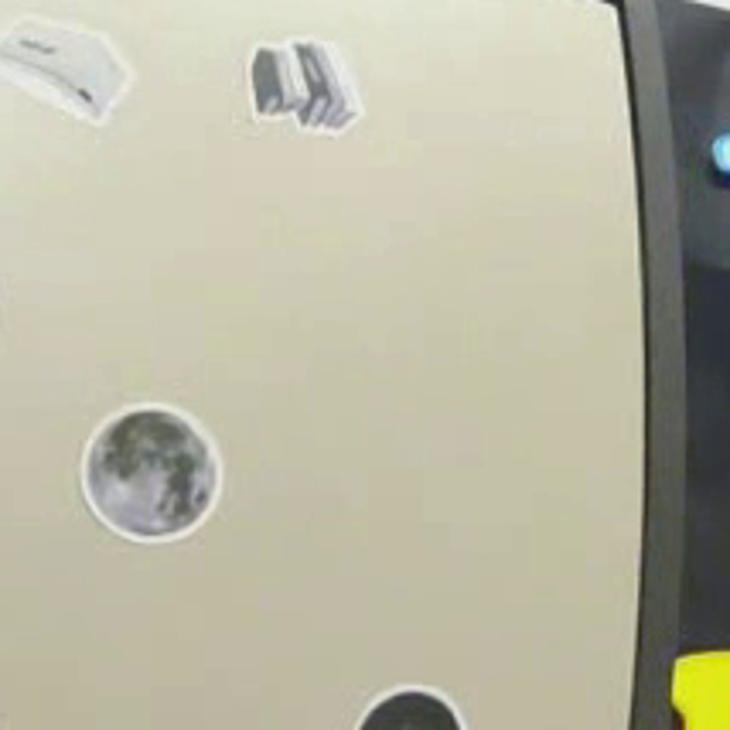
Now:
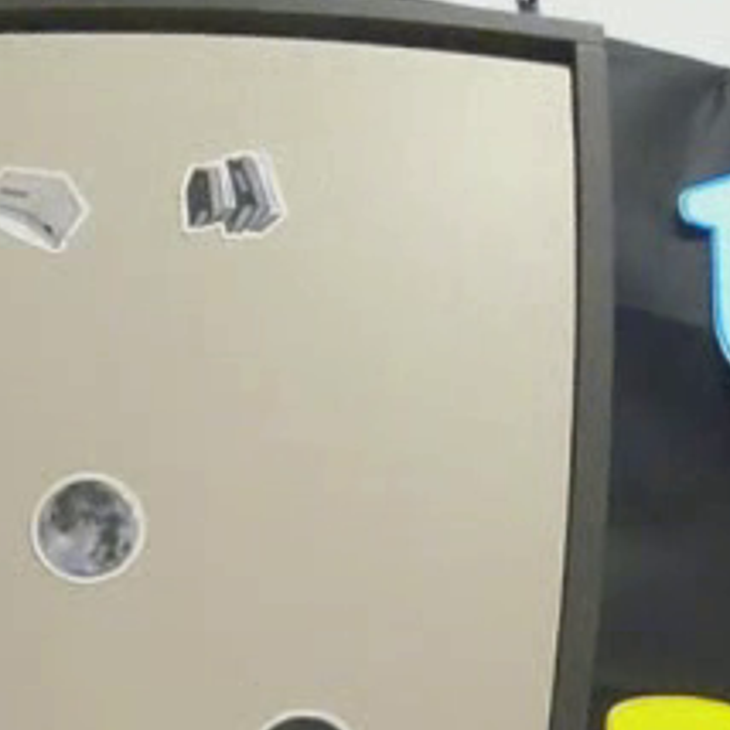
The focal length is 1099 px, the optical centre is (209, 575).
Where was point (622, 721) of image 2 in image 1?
[685, 676]
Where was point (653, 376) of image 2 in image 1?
[702, 322]
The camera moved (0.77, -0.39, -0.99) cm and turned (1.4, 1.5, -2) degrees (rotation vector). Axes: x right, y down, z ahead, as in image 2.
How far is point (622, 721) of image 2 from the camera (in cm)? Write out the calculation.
In image 1: (685, 676)
Lens distortion: too large to triangulate
Depth ≈ 40.8 cm
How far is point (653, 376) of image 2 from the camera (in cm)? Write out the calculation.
In image 1: (702, 322)
Lens distortion: too large to triangulate
Depth ≈ 41.9 cm
